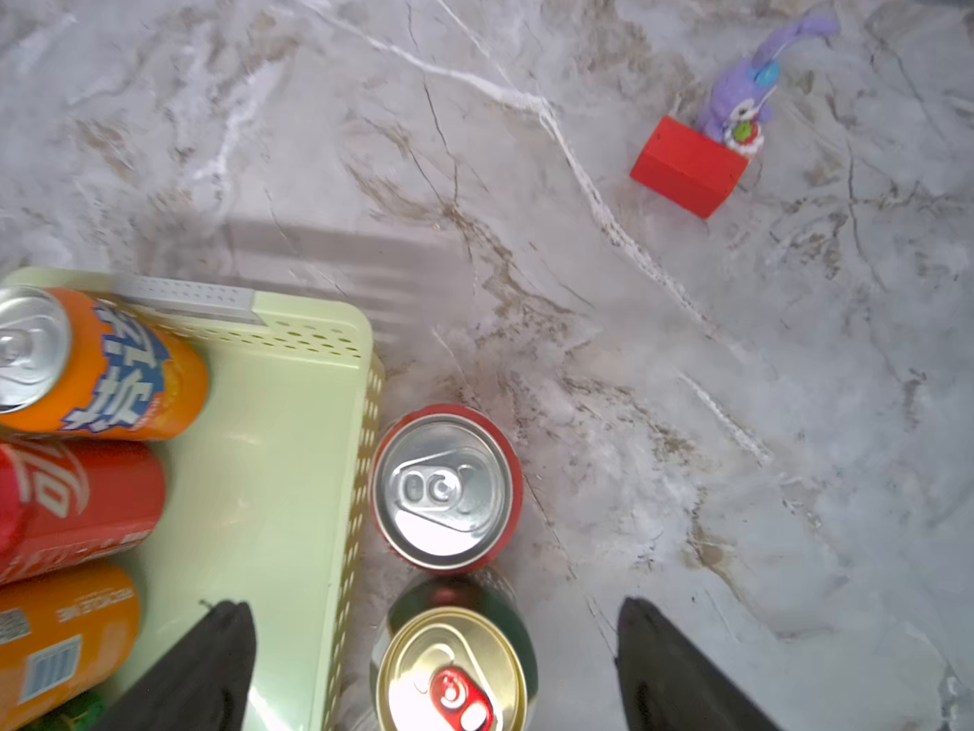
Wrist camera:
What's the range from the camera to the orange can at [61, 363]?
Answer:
Around 20.5 centimeters.
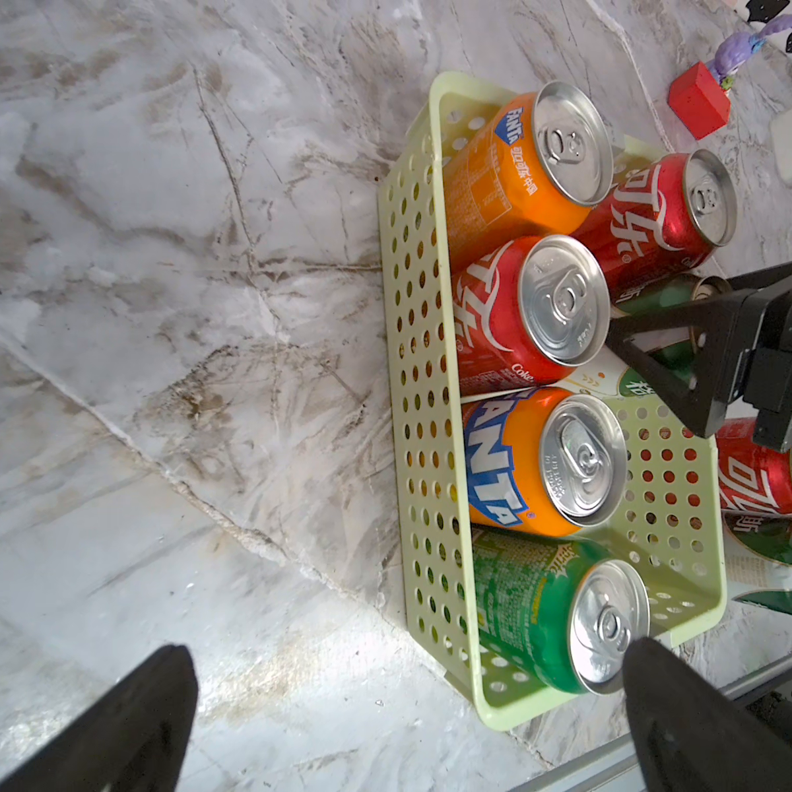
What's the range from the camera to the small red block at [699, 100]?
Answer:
Around 44.2 centimeters.
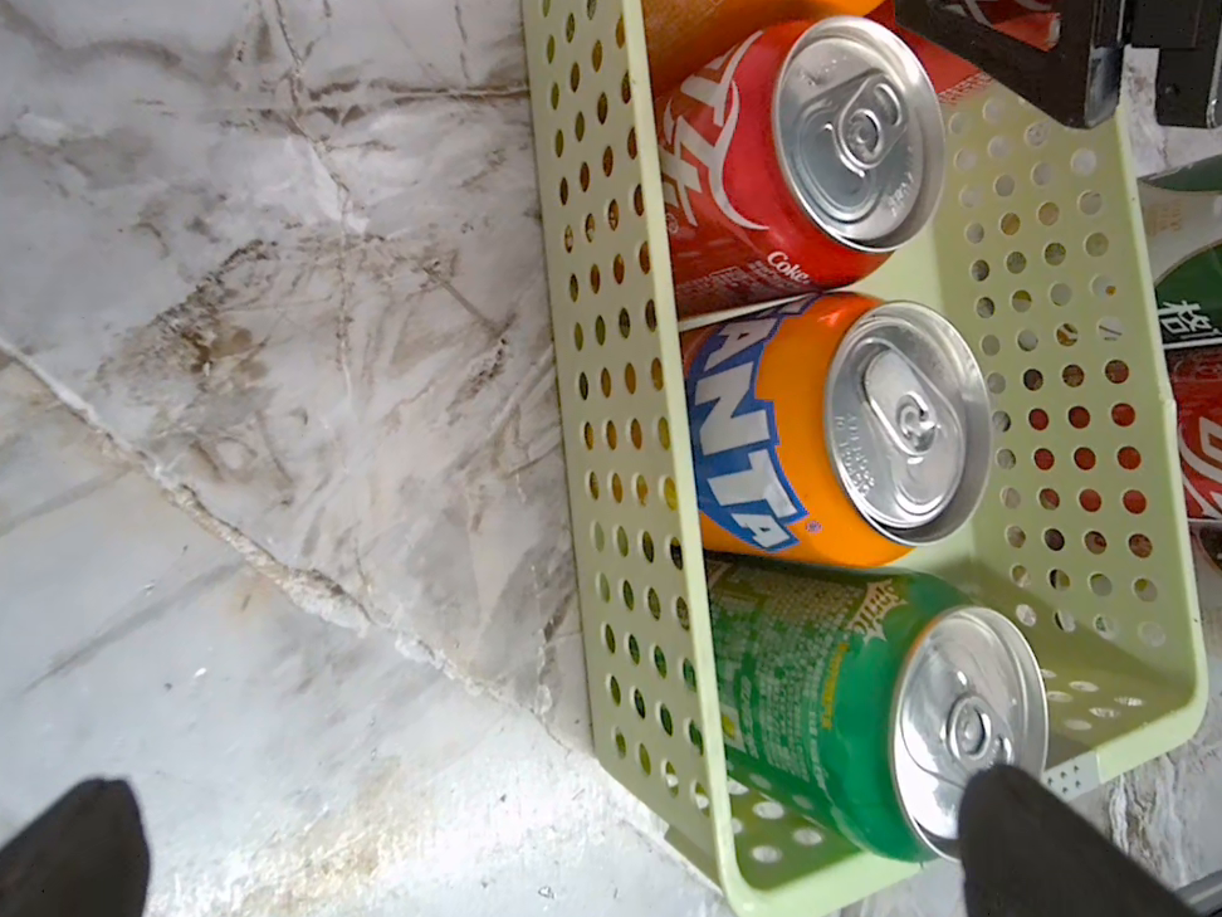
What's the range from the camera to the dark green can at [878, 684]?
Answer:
Around 19.3 centimeters.
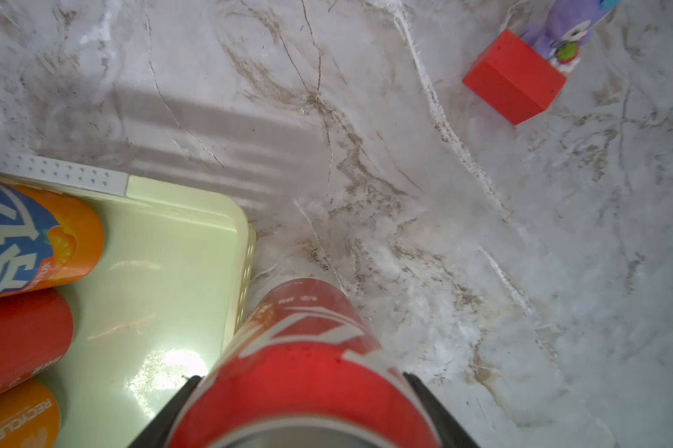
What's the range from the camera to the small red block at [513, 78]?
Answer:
Around 19.6 centimeters.
